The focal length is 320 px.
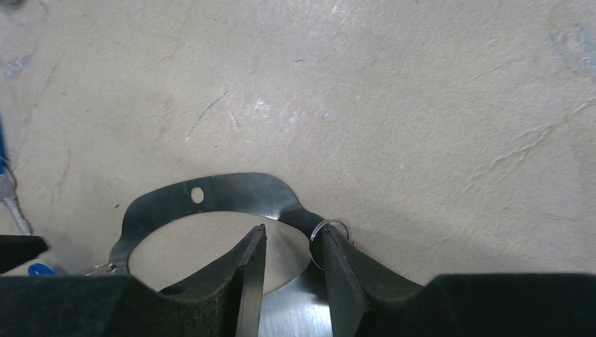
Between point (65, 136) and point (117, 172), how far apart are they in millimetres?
46

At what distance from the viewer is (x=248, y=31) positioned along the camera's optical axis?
6.38 inches

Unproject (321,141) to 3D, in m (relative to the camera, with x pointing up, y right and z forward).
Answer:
(0.013, 0.011, 0.154)

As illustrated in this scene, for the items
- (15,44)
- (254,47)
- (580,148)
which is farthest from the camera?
(15,44)

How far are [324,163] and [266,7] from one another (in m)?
0.082

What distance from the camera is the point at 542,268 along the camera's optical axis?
0.429 feet

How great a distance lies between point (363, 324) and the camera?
0.060 m

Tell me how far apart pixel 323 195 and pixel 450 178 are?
0.057 m

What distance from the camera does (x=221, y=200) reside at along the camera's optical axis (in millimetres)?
171

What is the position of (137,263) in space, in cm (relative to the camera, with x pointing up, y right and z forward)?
(-5.6, -9.5, 18.9)

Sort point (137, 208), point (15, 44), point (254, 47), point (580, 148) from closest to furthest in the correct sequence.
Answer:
point (580, 148), point (254, 47), point (137, 208), point (15, 44)

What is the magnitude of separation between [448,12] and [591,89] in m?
0.063

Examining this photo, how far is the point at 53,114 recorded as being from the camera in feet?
0.661

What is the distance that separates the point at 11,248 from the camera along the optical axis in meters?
0.166

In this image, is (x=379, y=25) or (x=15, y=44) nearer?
(x=379, y=25)

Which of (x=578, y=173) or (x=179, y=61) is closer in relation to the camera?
(x=578, y=173)

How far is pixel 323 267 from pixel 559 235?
0.328ft

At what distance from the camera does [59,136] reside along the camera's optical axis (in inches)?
7.92

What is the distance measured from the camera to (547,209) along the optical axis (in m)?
0.129

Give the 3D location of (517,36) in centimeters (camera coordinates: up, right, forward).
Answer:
(5.4, 8.9, 12.9)

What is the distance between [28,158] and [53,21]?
89 millimetres

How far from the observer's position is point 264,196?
0.164 metres

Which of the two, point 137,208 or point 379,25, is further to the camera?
point 137,208
